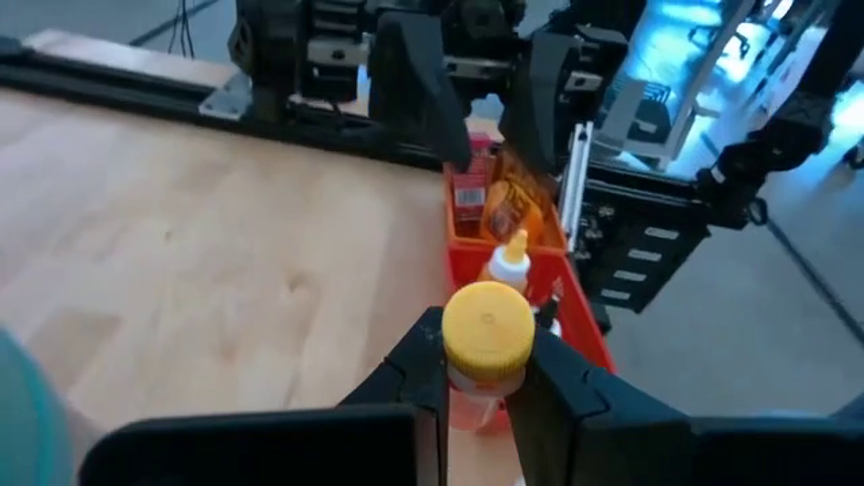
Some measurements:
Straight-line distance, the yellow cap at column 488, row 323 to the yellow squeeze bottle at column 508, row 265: 23.2 centimeters.
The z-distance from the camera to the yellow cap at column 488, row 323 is 8.4 centimeters.
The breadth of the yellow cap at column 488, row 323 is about 1.7 centimeters.
